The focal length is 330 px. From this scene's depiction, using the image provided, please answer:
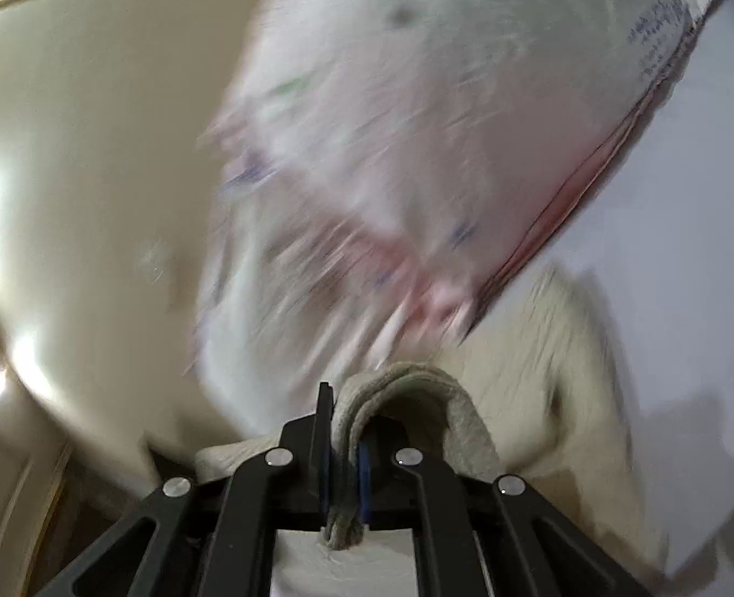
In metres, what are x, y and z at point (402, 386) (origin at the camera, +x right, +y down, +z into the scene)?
(0.011, 0.025, 0.093)

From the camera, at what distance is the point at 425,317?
0.342 metres

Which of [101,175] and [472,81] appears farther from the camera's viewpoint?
[101,175]

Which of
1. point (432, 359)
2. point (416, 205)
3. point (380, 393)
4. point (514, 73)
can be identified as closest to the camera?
point (380, 393)

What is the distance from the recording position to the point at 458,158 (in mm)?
206

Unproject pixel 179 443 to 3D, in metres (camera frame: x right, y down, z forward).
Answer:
(-0.675, 0.525, 0.976)

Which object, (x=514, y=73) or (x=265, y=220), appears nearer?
(x=514, y=73)

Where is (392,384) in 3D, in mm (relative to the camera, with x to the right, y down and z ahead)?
(7, 24, 91)

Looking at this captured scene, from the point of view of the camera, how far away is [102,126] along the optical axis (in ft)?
1.260

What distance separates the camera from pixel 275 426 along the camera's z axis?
1.479 ft

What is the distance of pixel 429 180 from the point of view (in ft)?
0.737

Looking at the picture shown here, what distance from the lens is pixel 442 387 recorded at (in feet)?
0.316

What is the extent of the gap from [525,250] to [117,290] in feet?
2.497

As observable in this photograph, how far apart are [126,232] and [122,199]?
0.069m

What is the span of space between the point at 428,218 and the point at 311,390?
0.849ft

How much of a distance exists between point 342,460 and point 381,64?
222 millimetres

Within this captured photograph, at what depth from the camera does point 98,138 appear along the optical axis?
395 millimetres

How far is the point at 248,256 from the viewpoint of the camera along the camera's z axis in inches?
13.81

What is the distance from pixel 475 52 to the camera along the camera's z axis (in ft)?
0.507

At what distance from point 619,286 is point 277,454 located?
21.2 cm

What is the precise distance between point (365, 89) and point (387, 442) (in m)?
0.215

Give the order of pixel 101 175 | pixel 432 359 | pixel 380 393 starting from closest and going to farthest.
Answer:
pixel 380 393 → pixel 432 359 → pixel 101 175

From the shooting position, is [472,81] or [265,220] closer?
[472,81]
